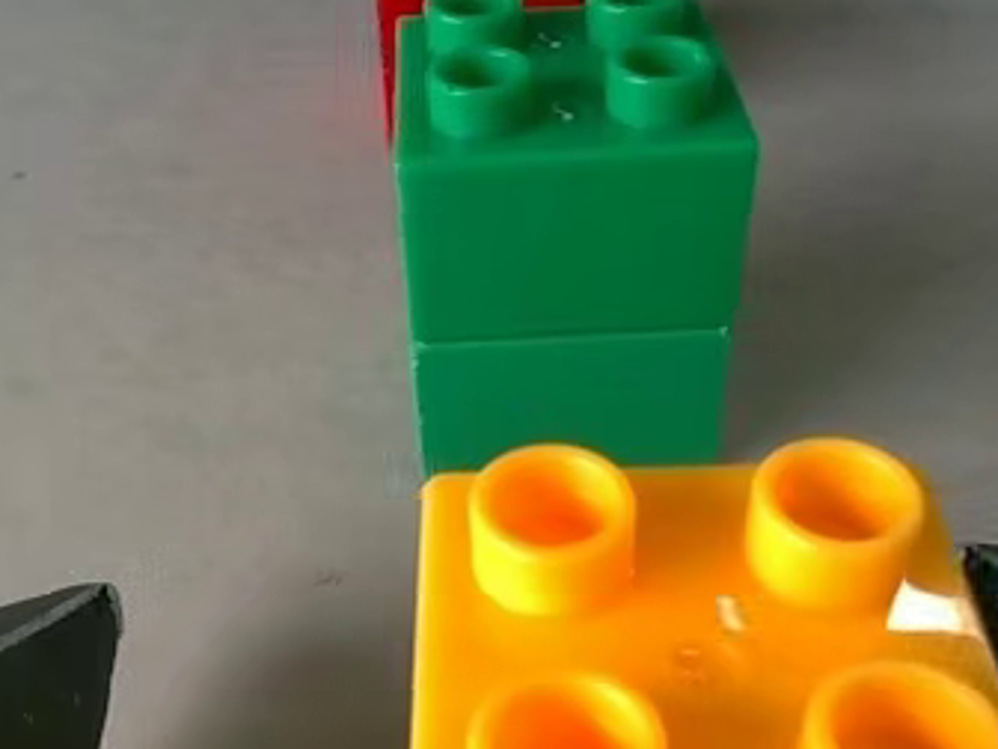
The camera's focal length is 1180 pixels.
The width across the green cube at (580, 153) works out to 3 centimeters.
